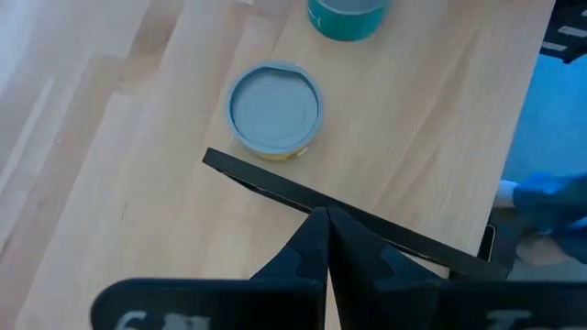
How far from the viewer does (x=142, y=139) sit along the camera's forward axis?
381 mm

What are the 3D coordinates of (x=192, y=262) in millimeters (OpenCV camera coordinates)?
(-124, 113, 353)

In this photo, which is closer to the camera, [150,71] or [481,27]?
[481,27]

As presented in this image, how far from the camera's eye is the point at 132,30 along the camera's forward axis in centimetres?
41.1

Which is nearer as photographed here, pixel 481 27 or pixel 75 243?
pixel 481 27

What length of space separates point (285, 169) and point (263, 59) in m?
0.234

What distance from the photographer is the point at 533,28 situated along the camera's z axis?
0.246 metres

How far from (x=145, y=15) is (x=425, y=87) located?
393 mm

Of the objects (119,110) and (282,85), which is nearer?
(282,85)

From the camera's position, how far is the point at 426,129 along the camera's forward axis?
9.07 inches

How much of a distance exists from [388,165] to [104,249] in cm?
34.4

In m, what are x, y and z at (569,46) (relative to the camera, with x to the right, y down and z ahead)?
(0.473, -0.211, 0.510)

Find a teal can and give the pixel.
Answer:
(347, 14)

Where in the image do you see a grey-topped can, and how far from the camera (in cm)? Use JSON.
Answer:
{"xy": [274, 108], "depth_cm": 20.3}

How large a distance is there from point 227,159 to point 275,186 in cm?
3.6

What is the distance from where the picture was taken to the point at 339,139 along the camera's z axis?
0.230 metres

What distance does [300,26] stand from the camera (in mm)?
246

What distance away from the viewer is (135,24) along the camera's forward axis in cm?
41.3

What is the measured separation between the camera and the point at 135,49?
40.5cm
